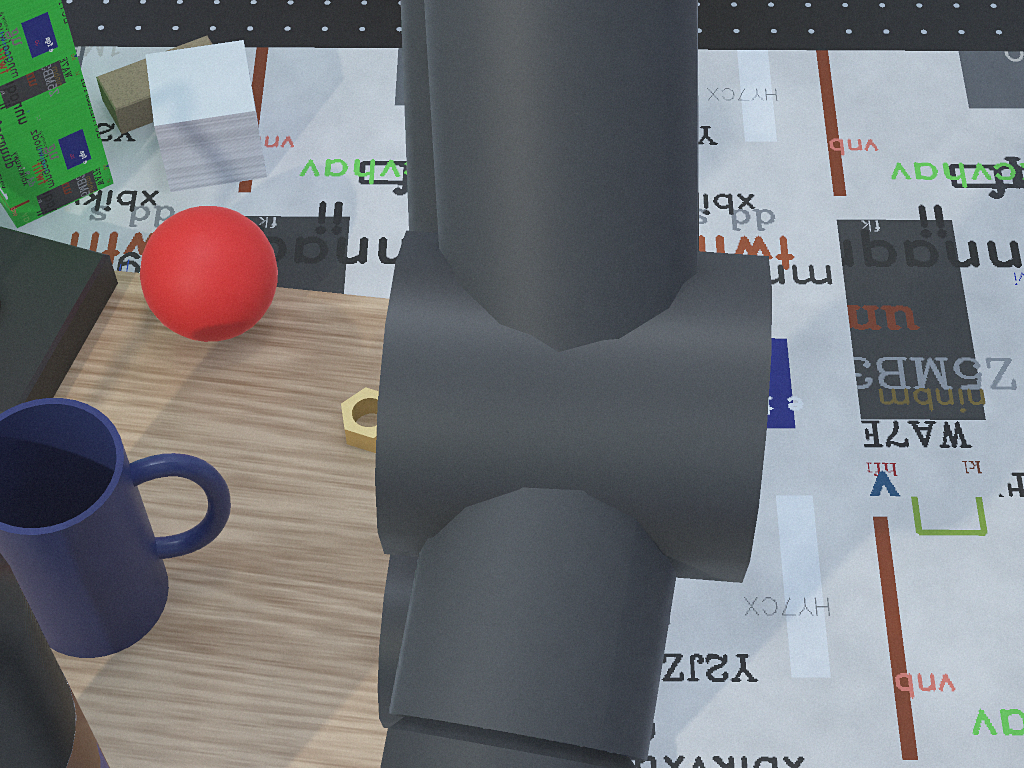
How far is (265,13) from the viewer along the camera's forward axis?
2.232 meters

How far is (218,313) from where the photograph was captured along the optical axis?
2.762 feet

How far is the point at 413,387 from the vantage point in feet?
1.116

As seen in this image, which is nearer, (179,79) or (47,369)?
(47,369)

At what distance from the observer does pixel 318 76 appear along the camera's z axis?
0.988 m

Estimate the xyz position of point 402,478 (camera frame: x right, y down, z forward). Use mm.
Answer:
(-21, 18, 344)

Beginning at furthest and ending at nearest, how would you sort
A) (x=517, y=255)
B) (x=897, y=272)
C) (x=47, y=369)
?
(x=897, y=272) > (x=47, y=369) > (x=517, y=255)

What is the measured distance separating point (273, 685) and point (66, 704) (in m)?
0.194

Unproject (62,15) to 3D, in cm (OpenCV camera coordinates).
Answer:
(-21.4, -17.6, 84.1)

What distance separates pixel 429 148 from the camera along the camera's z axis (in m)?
0.428

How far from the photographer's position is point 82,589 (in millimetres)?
736

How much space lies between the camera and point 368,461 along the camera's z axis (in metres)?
0.844

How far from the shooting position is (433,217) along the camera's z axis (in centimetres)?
44.2

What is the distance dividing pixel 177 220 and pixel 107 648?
207 millimetres

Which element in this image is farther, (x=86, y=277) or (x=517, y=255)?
(x=86, y=277)

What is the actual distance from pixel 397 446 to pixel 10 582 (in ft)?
0.804

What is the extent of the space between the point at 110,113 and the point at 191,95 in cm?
8.1

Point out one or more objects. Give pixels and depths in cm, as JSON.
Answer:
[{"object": "block", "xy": [205, 116], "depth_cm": 90.1}]
